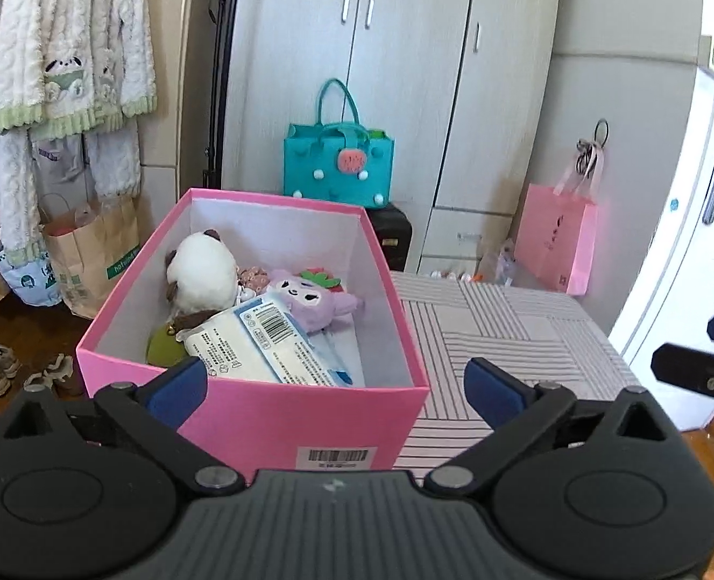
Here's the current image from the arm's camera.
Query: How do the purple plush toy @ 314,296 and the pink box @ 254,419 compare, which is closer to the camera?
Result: the pink box
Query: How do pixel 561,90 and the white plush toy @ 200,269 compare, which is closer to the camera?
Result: the white plush toy @ 200,269
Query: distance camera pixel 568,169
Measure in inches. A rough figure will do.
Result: 41 in
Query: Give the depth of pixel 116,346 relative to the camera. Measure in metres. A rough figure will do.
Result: 0.24 m
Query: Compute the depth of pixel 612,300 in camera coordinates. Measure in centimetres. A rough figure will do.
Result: 92 cm
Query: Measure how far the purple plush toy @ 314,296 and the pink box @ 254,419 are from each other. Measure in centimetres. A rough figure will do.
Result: 19 cm
